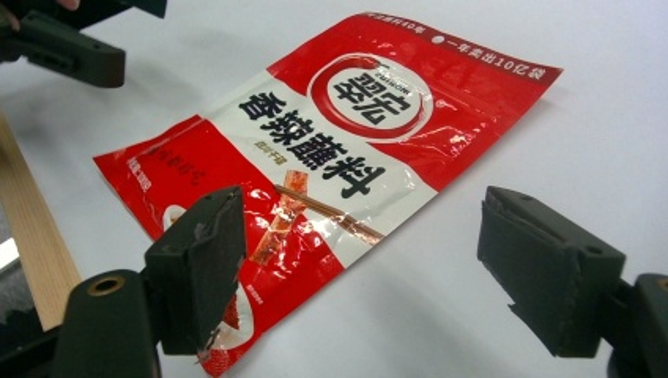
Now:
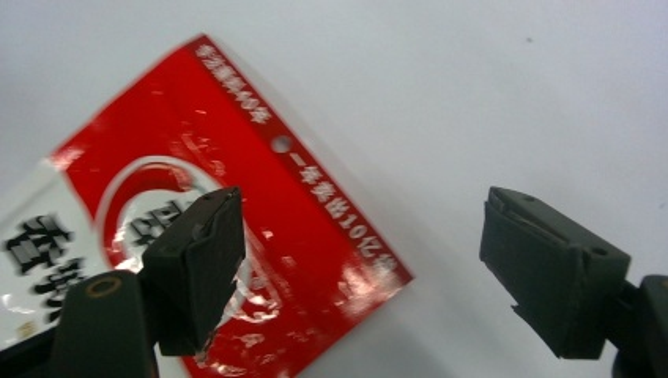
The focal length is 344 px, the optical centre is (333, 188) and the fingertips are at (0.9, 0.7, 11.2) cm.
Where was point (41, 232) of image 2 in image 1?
[266, 100]
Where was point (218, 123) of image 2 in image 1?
[391, 36]
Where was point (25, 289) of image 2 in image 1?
[258, 126]
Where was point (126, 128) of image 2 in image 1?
[323, 48]
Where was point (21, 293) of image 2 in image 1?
[255, 128]
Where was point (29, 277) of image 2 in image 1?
[259, 121]
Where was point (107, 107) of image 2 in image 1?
[306, 43]
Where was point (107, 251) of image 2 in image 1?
[317, 104]
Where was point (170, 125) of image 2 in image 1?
[356, 40]
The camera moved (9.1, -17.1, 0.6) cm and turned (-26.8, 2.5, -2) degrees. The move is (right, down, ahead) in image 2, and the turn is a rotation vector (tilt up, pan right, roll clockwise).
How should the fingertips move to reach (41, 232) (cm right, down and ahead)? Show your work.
In image 1: (266, 100)
Lens distortion: small
Corrected for the turn = (266, 100) rotated by (26.8, -2.5, 2) degrees = (236, -119)
Parallax in y = -119 − 232 = -351 px
Pixels from centre = -119 − 188 = -307 px
Depth = (focal length × move down − pixels from centre × move ahead) / parallax = (344 × (-17.1) − (-307) × 0.6) / (-351) = (-5882.4 − (-184.2)) / (-351) = -5698.2 / (-351) = 16.2 cm
Right of the camera ≈ -13.9 cm
Down from the camera ≈ 2.1 cm
Offset = (right, down, depth) − fingertips = (-13.9, 2.1, 16.2) − (0.9, 0.7, 11.2) = (-14.8, 1.4, 5.0) cm
Between the fingers? no
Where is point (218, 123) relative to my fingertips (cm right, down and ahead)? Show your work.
In image 1: (391, 36)
Lens distortion: small
Corrected for the turn = (391, 36) rotated by (26.8, -2.5, 2) degrees = (408, -225)
Parallax in y = -225 − 123 = -348 px
Pixels from centre = -225 − 188 = -413 px
Depth = (focal length × move down − pixels from centre × move ahead) / parallax = (344 × (-17.1) − (-413) × 0.6) / (-348) = (-5882.4 − (-247.8)) / (-348) = -5634.6 / (-348) = 16.2 cm
Right of the camera = (x − centre x) × depth / focal length = (218 − 333) × 16.2 / 344 = -5.4 cm
Down from the camera = (y − centre y) × depth / focal length = (123 − 188) × 16.2 / 344 = -3.1 cm
Offset = (right, down, depth) − fingertips = (-5.4, -3.1, 16.2) − (0.9, 0.7, 11.2) = (-6.3, -3.8, 5.0) cm
Between the fingers? no
